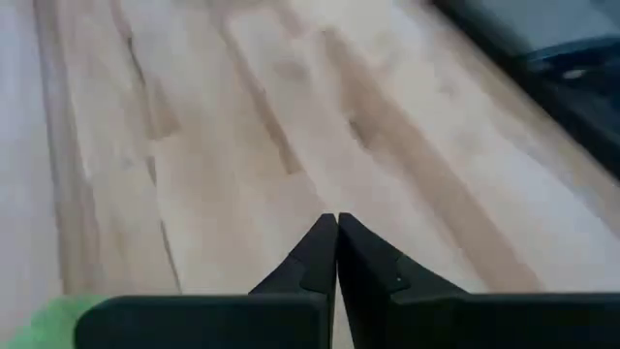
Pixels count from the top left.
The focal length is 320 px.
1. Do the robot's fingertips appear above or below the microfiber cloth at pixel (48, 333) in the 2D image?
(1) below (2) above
(2) above
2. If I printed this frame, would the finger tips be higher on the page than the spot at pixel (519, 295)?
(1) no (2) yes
(2) yes
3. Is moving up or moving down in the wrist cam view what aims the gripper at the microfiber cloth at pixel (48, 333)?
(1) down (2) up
(1) down
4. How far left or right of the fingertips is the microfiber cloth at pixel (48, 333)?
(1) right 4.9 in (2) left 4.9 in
(2) left 4.9 in
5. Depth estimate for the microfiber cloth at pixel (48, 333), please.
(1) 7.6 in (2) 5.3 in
(2) 5.3 in
